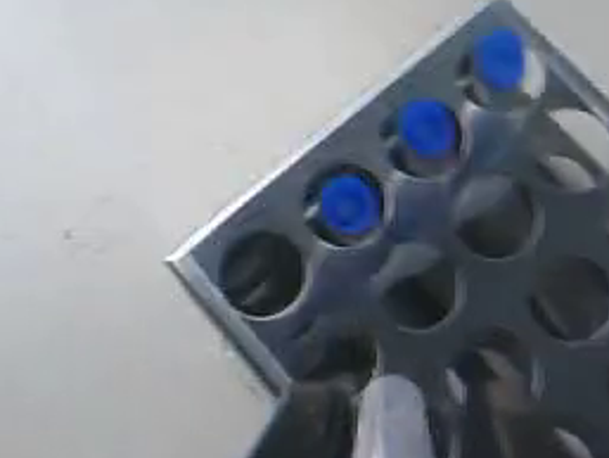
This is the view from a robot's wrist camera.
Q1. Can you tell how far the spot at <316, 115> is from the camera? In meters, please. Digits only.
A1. 0.371

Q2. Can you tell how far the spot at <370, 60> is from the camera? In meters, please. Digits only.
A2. 0.374

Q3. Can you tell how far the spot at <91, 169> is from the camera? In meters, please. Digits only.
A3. 0.375

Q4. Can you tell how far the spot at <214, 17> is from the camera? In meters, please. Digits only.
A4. 0.384

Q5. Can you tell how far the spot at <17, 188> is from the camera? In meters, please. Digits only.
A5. 0.376

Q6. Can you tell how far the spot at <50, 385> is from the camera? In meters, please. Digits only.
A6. 0.358

